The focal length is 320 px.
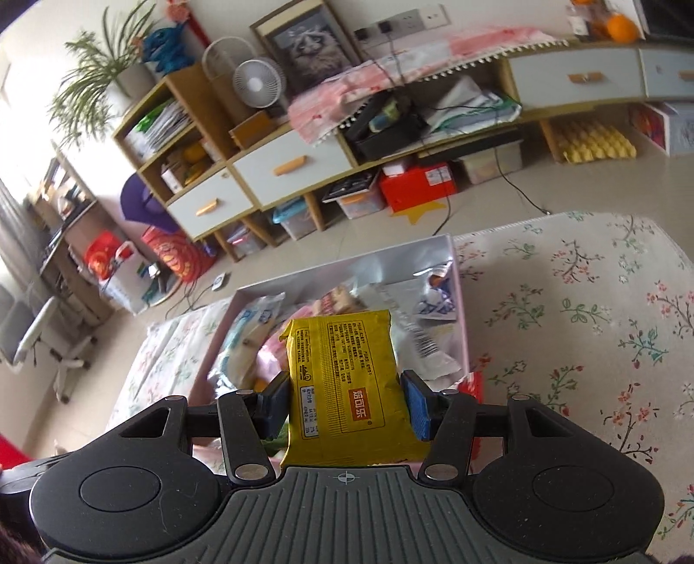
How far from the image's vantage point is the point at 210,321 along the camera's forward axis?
1.428 ft

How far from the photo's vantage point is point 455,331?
24.1cm

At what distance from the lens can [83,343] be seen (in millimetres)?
1742

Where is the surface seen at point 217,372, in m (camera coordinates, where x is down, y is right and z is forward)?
(0.069, -0.125, 0.287)

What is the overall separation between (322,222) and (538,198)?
0.735m

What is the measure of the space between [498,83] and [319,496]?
107.7 cm

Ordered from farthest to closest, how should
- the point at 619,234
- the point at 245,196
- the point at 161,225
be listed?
the point at 161,225, the point at 245,196, the point at 619,234

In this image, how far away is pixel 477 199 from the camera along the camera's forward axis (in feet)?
2.896

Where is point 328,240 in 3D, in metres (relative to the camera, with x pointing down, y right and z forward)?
(-0.204, -0.067, 1.112)

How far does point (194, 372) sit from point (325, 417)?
32.5cm

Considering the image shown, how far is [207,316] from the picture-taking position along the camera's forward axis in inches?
17.78

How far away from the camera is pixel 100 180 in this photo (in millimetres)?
1352

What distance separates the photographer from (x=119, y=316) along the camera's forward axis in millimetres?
1855

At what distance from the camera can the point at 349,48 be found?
0.846 metres

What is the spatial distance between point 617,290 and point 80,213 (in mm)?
2244

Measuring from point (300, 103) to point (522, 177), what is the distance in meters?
0.717

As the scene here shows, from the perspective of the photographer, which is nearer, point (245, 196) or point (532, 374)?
point (532, 374)

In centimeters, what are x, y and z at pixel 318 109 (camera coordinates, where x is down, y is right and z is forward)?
(-54.9, -8.5, 81.8)

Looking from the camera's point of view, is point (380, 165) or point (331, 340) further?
point (380, 165)

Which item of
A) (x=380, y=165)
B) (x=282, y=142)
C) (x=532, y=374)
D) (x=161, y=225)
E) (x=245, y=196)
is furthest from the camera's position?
(x=161, y=225)

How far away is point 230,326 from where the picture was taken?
0.323 m

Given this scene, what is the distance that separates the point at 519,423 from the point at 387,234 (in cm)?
93.5

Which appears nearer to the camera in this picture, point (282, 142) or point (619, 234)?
point (619, 234)
